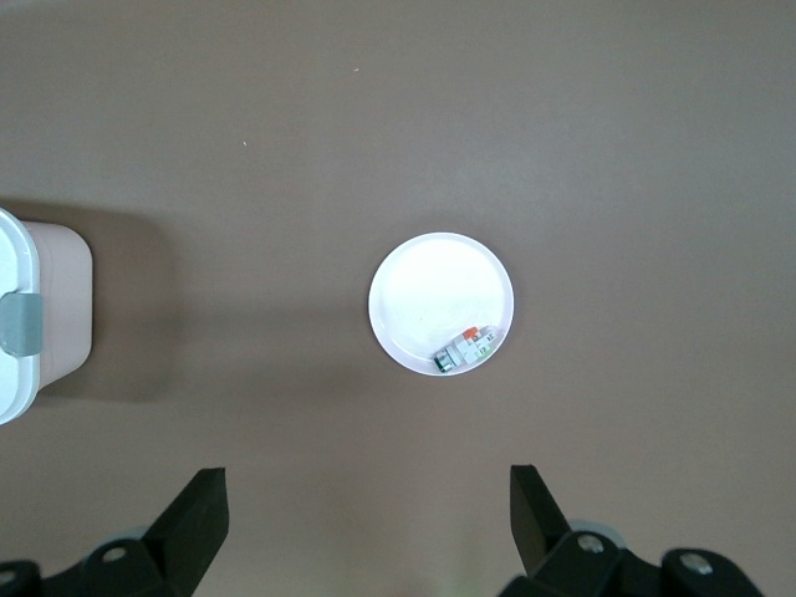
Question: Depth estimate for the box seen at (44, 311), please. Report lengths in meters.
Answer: 0.503

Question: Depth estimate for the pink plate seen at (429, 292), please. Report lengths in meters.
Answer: 0.626

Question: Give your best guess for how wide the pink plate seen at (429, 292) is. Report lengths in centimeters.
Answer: 18.6

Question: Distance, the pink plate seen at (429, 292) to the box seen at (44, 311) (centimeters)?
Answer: 43.2

